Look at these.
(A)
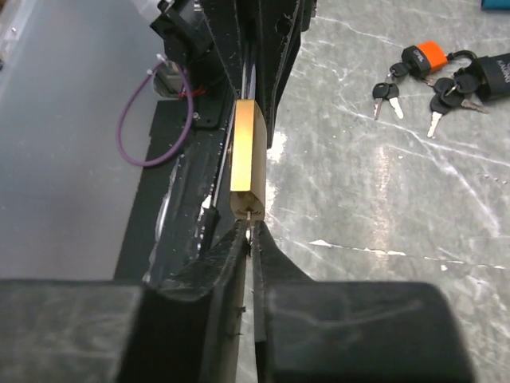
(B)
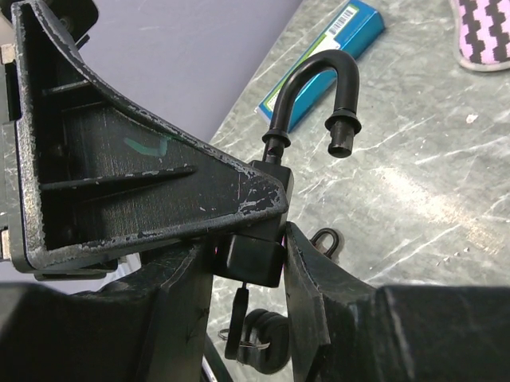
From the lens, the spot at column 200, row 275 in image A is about 8 centimetres away.
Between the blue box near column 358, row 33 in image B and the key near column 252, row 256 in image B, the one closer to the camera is the key.
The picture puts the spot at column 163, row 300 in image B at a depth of 7 centimetres.
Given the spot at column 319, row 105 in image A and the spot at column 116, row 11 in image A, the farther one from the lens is the spot at column 116, row 11 in image A.
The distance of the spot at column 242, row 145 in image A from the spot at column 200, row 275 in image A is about 7 centimetres.
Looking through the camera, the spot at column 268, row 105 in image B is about 44 centimetres away.
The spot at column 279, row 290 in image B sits 41 centimetres from the camera.
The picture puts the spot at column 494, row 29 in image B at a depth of 31 centimetres.
